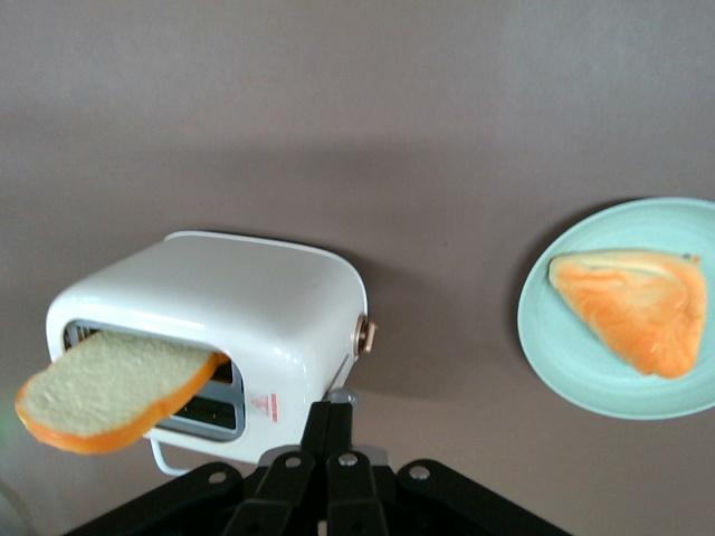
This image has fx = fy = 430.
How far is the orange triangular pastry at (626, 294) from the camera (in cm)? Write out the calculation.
Real span ≈ 8.6 cm
Edge pixels: (618, 354), (633, 250)
Span in the image = sqrt((633 - 618)^2 + (354 - 250)^2) = 105 px
Distance from the camera = focal length * real span / span in the image = 430 * 8.6 / 105 = 35.2 cm
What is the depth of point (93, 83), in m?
0.415
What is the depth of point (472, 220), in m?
0.375
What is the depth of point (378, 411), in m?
0.469
